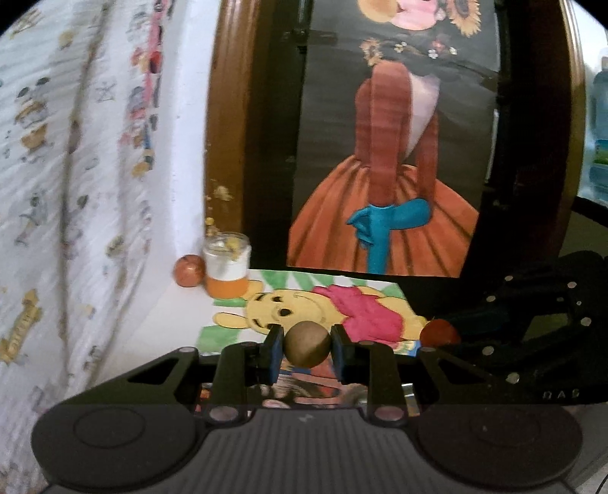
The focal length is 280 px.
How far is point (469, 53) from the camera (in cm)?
56.0
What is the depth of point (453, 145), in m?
0.688
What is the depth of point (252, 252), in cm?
80.9
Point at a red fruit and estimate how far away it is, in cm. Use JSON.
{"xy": [440, 333], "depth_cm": 17.7}
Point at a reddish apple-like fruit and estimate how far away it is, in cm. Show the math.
Location: (187, 269)
Edge pixels: (188, 254), (188, 287)
Size in the image = 287 - 254 = 33 px
Physical size ~ 6.3 cm
Depth = focal length * physical size / size in the image = 280 * 6.3 / 33 = 53.5 cm
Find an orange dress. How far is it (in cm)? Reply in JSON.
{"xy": [384, 197], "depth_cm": 75.2}
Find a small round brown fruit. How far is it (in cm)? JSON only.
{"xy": [307, 344], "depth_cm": 14.0}
